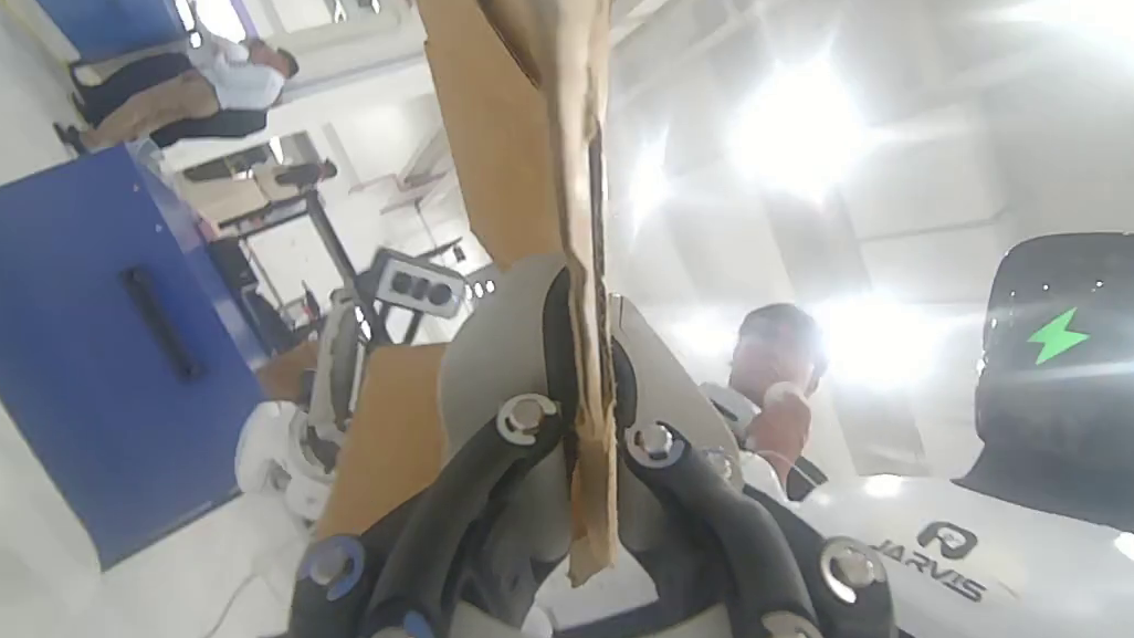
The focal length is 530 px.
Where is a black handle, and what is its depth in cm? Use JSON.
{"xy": [138, 283], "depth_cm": 54.9}
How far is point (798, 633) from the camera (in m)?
0.061
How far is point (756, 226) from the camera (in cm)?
614.5
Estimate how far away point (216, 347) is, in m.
0.595
